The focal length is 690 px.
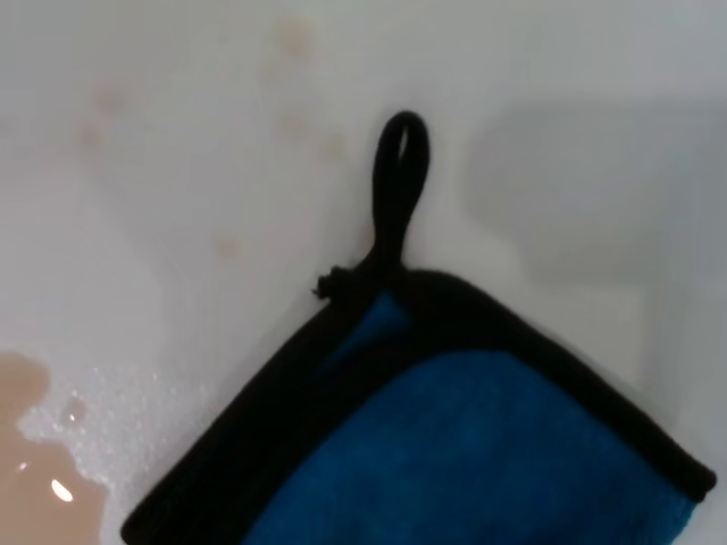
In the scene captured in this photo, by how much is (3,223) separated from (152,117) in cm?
4.9

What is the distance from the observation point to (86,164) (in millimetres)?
188

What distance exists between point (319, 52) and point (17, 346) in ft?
0.379

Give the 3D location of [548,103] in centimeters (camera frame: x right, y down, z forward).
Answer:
(5.3, -5.1, 20.5)

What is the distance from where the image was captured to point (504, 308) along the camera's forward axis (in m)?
0.208

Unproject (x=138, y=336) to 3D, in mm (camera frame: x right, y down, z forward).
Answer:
(-65, 17, 192)

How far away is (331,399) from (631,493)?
97mm

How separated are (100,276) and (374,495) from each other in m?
0.100

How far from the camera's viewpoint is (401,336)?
20.5cm

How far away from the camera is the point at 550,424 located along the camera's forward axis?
0.210m

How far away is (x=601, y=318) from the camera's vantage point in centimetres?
20.9

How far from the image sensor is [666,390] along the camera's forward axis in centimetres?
21.3

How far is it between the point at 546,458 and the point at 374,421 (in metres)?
0.054

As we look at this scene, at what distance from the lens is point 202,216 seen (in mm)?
192

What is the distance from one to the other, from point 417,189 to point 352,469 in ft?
0.277

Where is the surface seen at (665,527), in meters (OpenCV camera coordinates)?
(0.090, 0.078, 0.213)

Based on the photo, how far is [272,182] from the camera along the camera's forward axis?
0.194m

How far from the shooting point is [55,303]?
189mm
